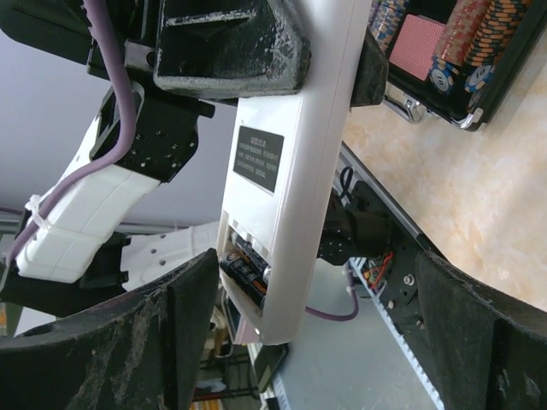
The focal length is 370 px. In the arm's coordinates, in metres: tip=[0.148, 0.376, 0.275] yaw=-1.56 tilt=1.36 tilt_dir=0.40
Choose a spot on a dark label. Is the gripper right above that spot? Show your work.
Dark label: at (259, 147)
Where the gripper would land: (316, 258)
Offset right in the image ~ 0.023 m, after correcting for the viewing angle (in raw pixels, the point is left of the landing spot)
Offset up in the image ~ 0.031 m
Image right, in the arm's axes = (cos(yaw), sin(yaw)) = (cos(-1.56), sin(-1.56)) = (0.011, -1.000)
Image up, in the arm's axes = (-sin(yaw), cos(yaw)) = (1.000, 0.011)
Move = offset right * image right + offset up * image up = 0.023 * (0.011, -1.000) + 0.031 * (1.000, 0.011) = (0.031, -0.023) m
New position = tip + move = (0.148, 0.376) + (0.031, -0.023) = (0.179, 0.353) m
Length of the move = sqrt(0.031**2 + (-0.023)**2) = 0.039 m
Lined up (within 0.02 m)? 0.039 >= 0.02, so no
